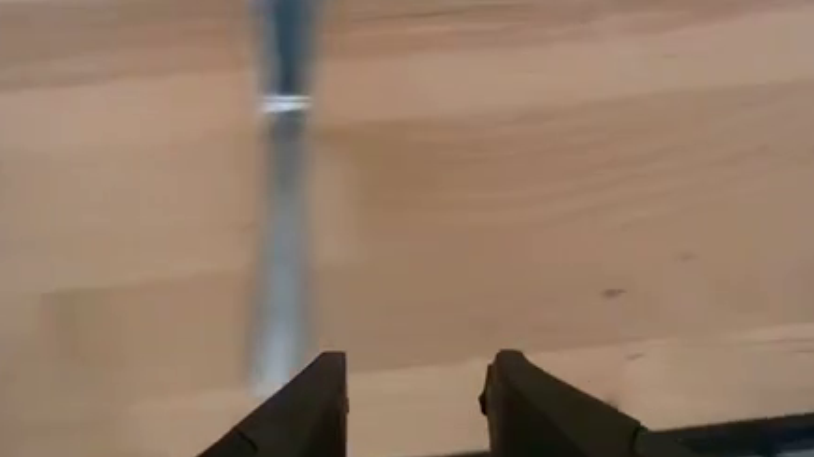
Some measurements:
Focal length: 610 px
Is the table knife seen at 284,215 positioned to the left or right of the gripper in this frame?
Looks like left.
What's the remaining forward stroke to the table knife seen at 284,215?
Roughly 108 mm ahead of the tips.
